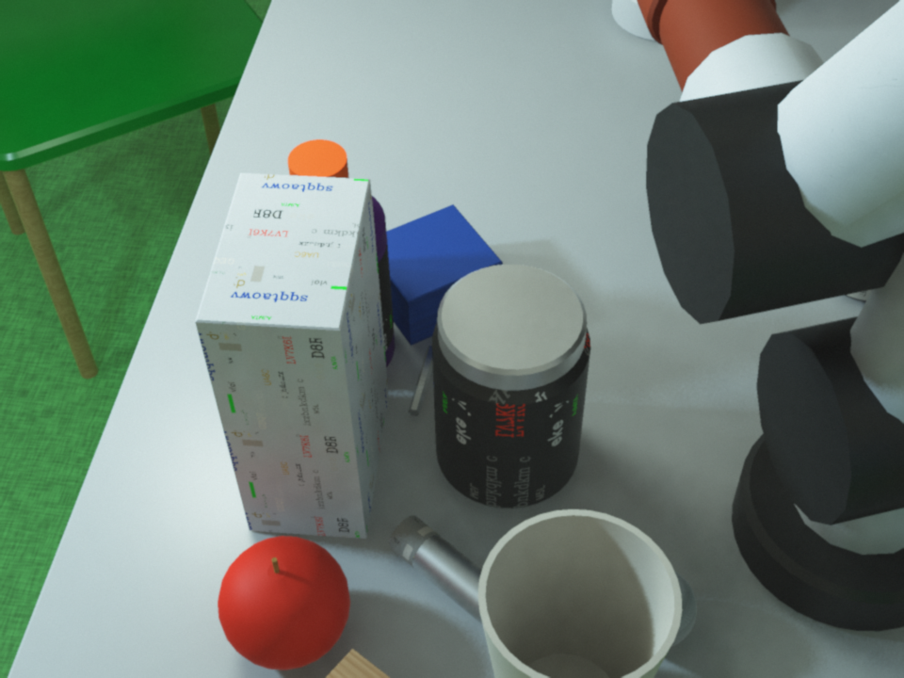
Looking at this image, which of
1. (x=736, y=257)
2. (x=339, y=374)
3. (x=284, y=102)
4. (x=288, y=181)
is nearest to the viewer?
(x=736, y=257)

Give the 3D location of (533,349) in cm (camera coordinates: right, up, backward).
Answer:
(3.8, -0.5, -56.9)

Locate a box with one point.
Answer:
(298, 351)

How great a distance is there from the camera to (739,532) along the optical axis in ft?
2.03

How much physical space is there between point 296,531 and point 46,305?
152.8 cm

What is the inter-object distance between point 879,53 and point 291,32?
24.07 inches

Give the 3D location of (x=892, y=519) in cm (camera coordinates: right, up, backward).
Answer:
(20.4, -8.4, -56.3)

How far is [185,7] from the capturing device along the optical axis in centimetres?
179.6

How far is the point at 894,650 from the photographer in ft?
1.94

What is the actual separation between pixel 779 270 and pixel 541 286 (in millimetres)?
162

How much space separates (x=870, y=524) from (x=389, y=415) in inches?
10.41

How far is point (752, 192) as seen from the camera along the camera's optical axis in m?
0.44

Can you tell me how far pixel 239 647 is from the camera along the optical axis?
1.839 ft

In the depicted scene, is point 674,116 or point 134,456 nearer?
point 674,116

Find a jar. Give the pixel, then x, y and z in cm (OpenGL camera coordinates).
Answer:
(509,384), at (2.7, -2.1, -56.7)

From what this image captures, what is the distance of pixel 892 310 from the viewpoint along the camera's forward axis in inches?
18.71

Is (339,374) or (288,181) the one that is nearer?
(339,374)

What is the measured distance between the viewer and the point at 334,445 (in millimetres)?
574

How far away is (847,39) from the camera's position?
0.92 metres
